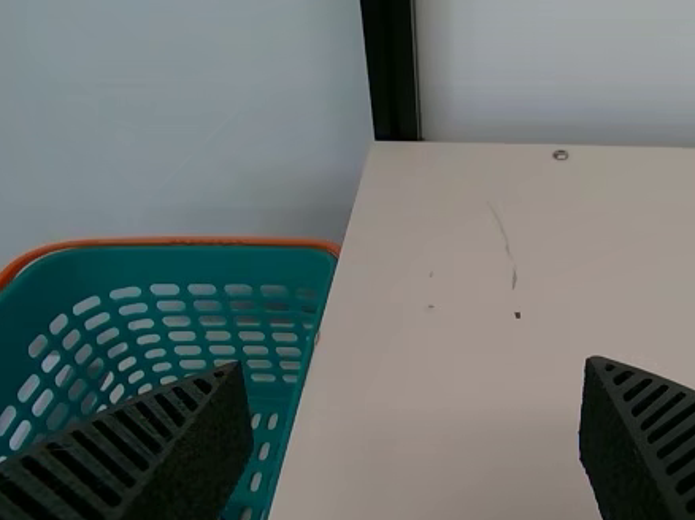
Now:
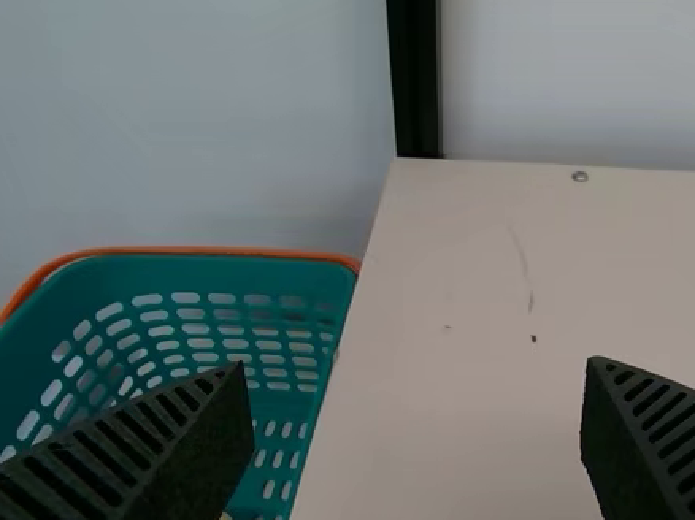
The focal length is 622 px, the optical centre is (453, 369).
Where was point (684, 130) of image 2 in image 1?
[665, 107]
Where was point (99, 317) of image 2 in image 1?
[76, 311]
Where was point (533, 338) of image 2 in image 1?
[518, 318]
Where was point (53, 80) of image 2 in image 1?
[20, 69]
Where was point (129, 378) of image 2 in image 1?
[110, 373]
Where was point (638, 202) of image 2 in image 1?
[620, 179]
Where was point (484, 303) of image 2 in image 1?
[467, 284]
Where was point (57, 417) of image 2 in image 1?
[37, 413]
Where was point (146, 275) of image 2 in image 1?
[124, 266]
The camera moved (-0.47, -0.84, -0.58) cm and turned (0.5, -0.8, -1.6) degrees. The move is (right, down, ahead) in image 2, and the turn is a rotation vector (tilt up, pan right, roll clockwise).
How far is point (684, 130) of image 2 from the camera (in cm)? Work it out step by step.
Same point in image 1: (665, 107)
Lens distortion: small
Corrected for the turn = (665, 107) rotated by (-0.5, 0.8, 1.6) degrees = (681, 118)
Shift in y = 118 - 130 = -12 px
Pixels from centre = 118 - 369 = -251 px
Depth = (focal length × move down - pixels from centre × move ahead) / shift = (622 × (-0.84) - (-251) × (-0.58)) / (-12) = (-522.48 - 145.58) / (-12) = -668.06 / (-12) = 55.7 cm
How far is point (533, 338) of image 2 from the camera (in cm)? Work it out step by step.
Same point in image 1: (518, 318)
Lens distortion: small
Corrected for the turn = (518, 318) rotated by (-0.5, 0.8, 1.6) degrees = (528, 325)
Shift in y = 325 - 338 = -13 px
Pixels from centre = 325 - 369 = -44 px
Depth = (focal length × move down - pixels from centre × move ahead) / shift = (622 × (-0.84) - (-44) × (-0.58)) / (-13) = (-522.48 - 25.52) / (-13) = -548 / (-13) = 42.2 cm
